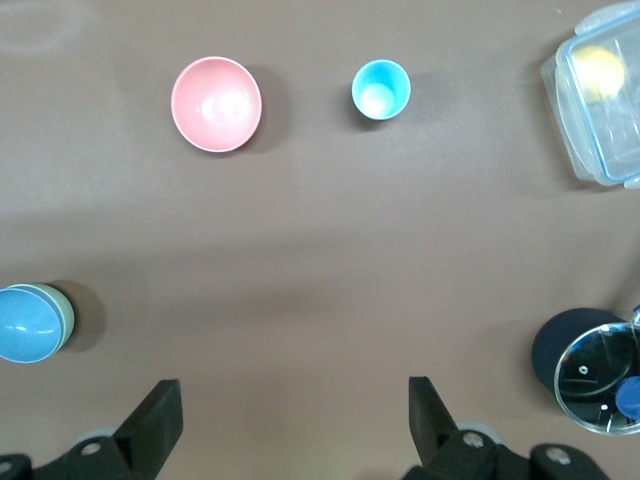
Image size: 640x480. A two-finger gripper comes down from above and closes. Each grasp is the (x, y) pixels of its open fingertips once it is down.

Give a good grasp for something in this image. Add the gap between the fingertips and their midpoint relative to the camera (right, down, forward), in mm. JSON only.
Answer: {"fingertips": [[350, 82], [411, 83]], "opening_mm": 90, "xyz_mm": [86, -234, 569]}

